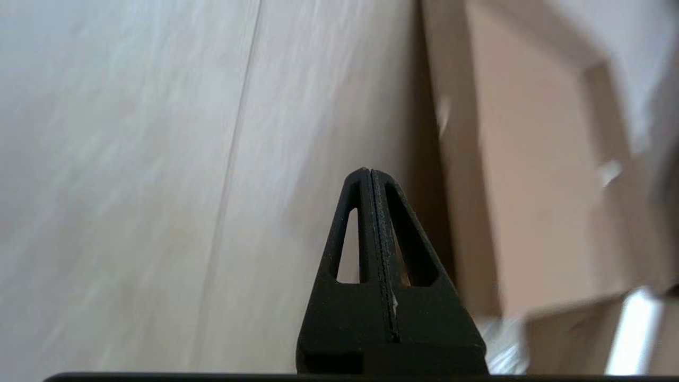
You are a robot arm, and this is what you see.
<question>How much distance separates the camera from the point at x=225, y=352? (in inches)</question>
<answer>8.0</answer>
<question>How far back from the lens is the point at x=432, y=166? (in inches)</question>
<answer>11.4</answer>
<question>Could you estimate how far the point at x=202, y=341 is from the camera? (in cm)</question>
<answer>19.2</answer>
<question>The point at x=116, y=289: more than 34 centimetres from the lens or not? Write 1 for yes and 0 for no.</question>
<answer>0</answer>
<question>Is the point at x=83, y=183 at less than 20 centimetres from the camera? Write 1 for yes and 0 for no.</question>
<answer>1</answer>
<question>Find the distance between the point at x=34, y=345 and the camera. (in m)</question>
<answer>0.145</answer>
